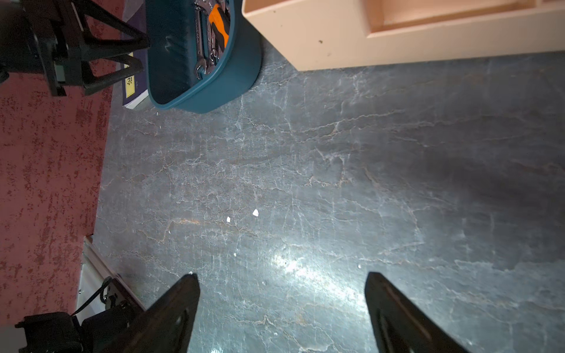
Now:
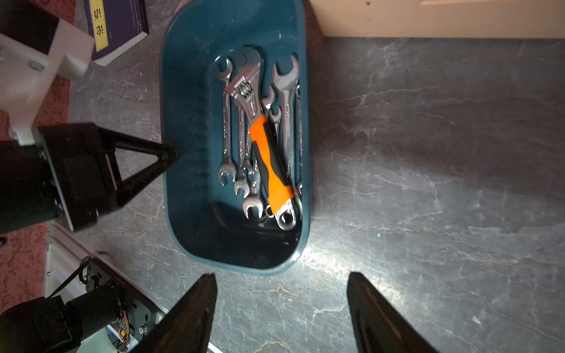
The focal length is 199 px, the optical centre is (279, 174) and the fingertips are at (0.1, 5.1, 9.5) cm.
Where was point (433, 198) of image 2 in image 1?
[412, 226]
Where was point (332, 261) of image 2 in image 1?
[315, 294]
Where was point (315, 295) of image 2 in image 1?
[299, 330]
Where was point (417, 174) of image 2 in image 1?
[394, 200]
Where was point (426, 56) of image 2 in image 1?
[393, 82]
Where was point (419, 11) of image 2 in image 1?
[371, 43]
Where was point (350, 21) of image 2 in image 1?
[314, 56]
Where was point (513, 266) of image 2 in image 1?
[514, 311]
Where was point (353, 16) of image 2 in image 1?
[315, 53]
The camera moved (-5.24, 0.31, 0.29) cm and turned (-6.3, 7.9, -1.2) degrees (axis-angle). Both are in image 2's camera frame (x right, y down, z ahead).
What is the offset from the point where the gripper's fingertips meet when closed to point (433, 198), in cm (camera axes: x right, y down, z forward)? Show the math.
In image 1: (412, 226)
Lens distortion: small
With the camera's turn undone = (412, 226) rotated by (6.3, -7.9, 1.2) degrees = (372, 202)
Disparity in x = 372 − 433 = -61 px
Pixels from centre = 372 − 279 = 93 px
Depth = (focal length × move right − pixels from centre × move ahead) / disparity = (199 × (-5.24) − 93 × 0.29) / (-61) = (-1042.76 − 26.97) / (-61) = -1069.73 / (-61) = 17.5 cm
Right of the camera = (x − centre x) × depth / focal length = (433 − 279) × 17.5 / 199 = 13.5 cm
Down from the camera = (y − centre y) × depth / focal length = (198 − 174) × 17.5 / 199 = 2.1 cm
Offset = (right, down, depth) − fingertips = (13.5, 2.1, 17.5) − (0.1, 5.1, 9.5) = (13.4, -3.0, 8.0) cm
Would the fingertips close on that exact spot? no
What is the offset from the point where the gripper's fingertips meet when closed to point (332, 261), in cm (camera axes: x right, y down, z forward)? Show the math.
In image 1: (315, 294)
Lens distortion: small
With the camera's turn undone = (315, 294) rotated by (6.3, -7.9, 1.2) degrees = (284, 265)
Disparity in x = 284 − 332 = -48 px
Pixels from centre = 284 − 279 = 5 px
Depth = (focal length × move right − pixels from centre × move ahead) / disparity = (199 × (-5.24) − 5 × 0.29) / (-48) = (-1042.76 − 1.45) / (-48) = -1044.21 / (-48) = 21.8 cm
Right of the camera ≈ 5.9 cm
Down from the camera ≈ 8.9 cm
Offset = (right, down, depth) − fingertips = (5.9, 8.9, 21.8) − (0.1, 5.1, 9.5) = (5.8, 3.8, 12.3) cm
Would the fingertips close on that exact spot? no
